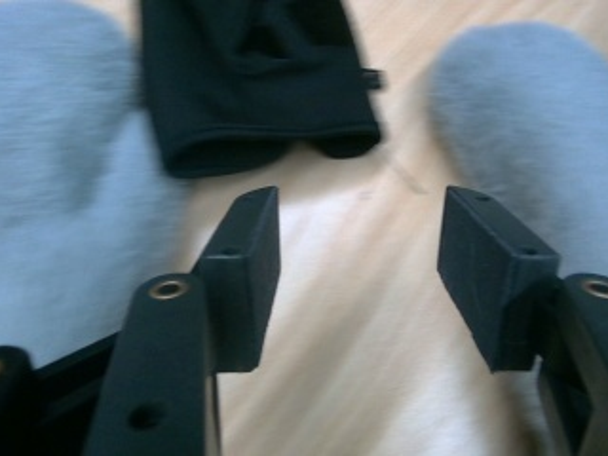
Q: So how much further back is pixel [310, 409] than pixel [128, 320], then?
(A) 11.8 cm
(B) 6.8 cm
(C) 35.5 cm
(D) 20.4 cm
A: (B)
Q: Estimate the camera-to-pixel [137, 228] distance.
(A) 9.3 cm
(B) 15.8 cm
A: (B)
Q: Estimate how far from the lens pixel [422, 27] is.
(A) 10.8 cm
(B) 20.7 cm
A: (B)
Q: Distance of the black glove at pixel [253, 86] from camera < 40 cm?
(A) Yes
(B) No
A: (A)
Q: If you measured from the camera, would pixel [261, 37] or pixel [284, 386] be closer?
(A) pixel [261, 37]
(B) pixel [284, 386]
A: (B)
